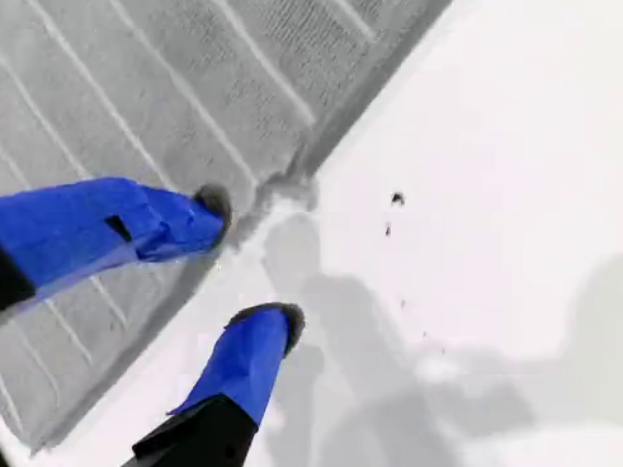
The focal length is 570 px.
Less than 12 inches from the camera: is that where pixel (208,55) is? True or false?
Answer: true
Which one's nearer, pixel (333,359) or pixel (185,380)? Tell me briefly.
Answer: That would be pixel (333,359).
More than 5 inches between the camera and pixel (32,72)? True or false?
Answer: true
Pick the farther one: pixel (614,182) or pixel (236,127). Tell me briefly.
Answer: Pixel (236,127) is the farther one.
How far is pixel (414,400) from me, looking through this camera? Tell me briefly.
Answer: Depth: 6.2 inches.
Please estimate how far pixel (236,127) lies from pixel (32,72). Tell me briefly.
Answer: It's about 3.7 inches.
